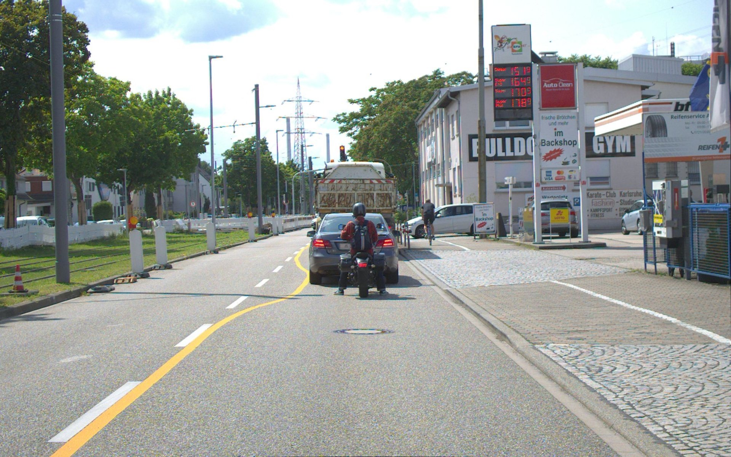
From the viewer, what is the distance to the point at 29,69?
56.8 meters

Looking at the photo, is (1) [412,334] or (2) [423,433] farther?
(1) [412,334]

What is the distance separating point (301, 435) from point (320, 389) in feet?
7.40

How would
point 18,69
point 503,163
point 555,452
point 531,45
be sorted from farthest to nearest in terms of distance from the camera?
point 503,163 → point 18,69 → point 531,45 → point 555,452

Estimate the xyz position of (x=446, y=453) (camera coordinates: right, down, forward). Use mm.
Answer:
(516, 1410, 8064)

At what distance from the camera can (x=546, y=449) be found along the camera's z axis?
8230 millimetres

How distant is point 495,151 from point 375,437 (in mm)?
46744

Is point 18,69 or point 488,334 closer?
point 488,334

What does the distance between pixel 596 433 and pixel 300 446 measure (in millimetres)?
2051

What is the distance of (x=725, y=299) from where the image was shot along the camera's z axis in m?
18.2

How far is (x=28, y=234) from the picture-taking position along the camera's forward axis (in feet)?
191

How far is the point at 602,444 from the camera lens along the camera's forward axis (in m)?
8.48

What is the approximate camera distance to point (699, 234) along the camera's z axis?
2311 centimetres

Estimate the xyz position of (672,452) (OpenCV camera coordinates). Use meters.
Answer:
(1.90, 1.39, 8.00)

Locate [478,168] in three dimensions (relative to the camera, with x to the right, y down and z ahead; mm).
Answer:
(5959, -2852, 67726)

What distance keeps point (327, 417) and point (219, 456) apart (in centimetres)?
162

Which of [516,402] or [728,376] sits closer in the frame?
[516,402]

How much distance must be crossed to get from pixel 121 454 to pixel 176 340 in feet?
23.6

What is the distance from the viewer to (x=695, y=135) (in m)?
26.3

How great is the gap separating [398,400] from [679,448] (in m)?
2.89

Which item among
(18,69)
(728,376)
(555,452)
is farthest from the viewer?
(18,69)

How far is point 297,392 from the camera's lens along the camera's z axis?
35.4ft

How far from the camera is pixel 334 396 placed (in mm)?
10452
